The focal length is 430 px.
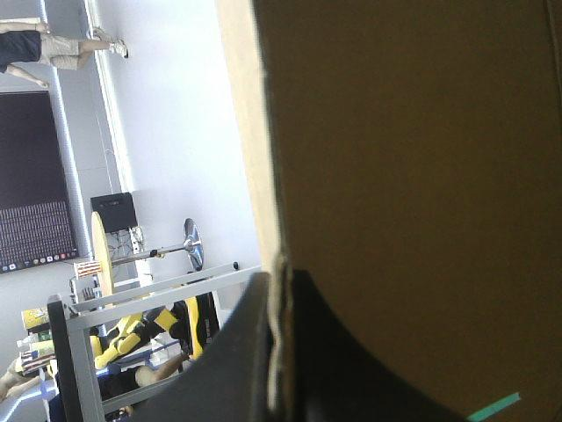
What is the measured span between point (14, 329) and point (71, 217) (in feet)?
3.563

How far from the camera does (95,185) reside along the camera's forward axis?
14.079 ft

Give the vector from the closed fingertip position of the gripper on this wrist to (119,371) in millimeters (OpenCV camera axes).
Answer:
(-1115, 1255, 2977)

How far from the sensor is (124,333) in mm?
3093

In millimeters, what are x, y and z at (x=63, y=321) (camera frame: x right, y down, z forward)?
(-681, 420, 1397)

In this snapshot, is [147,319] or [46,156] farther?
[46,156]

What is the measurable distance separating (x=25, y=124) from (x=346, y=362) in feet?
15.476

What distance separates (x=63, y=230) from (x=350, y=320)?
178.13 inches

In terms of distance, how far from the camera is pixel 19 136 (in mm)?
4083

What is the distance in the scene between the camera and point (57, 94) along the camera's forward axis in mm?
4184

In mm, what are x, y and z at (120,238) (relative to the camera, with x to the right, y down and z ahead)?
(-1459, 459, 4061)

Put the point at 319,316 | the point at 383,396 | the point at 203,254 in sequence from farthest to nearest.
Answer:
1. the point at 203,254
2. the point at 319,316
3. the point at 383,396

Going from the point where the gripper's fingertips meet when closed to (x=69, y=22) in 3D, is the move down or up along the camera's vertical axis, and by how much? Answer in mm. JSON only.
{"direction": "up", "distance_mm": 1610}

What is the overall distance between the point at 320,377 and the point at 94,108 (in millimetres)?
4685

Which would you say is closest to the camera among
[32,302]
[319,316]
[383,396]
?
[383,396]

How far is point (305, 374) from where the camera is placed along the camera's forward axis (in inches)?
2.80

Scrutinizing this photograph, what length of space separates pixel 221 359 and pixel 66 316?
1545 mm

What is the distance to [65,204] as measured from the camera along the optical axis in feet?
13.773

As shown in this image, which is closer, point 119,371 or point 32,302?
point 119,371

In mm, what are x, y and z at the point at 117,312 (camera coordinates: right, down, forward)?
(-551, 423, 1504)

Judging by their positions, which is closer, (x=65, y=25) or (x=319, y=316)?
(x=319, y=316)

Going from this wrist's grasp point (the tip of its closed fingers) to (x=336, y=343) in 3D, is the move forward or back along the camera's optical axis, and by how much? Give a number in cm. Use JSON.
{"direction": "back", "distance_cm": 3.9}

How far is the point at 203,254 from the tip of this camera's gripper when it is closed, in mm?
2828

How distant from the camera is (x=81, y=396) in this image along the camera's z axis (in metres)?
1.426

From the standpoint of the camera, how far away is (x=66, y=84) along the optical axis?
4.203 m

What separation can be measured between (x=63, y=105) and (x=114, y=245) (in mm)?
1431

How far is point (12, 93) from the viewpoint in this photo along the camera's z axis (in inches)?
160.18
